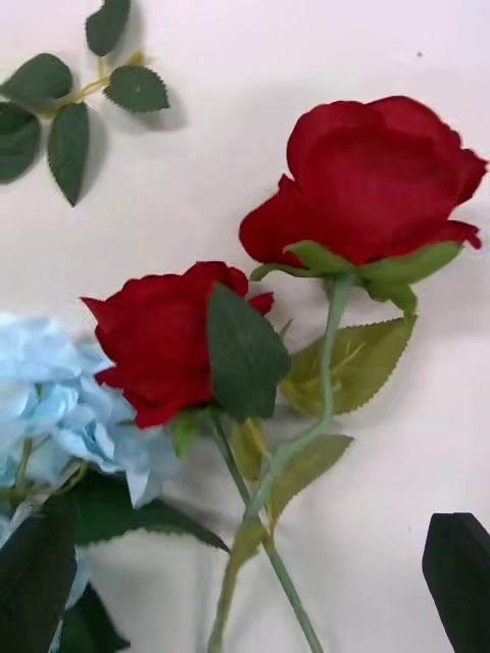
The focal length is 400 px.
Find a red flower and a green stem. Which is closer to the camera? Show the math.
Red flower: at (157, 341), depth ≈ 16.3 cm
Green stem: at (218, 434), depth ≈ 21.2 cm
Compare the depths: 16.3 < 21.2
Closer to the camera: red flower
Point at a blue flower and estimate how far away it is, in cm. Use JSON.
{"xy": [50, 389], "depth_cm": 19.1}
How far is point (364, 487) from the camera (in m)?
0.21
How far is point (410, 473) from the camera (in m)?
0.20
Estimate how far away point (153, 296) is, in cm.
16.7
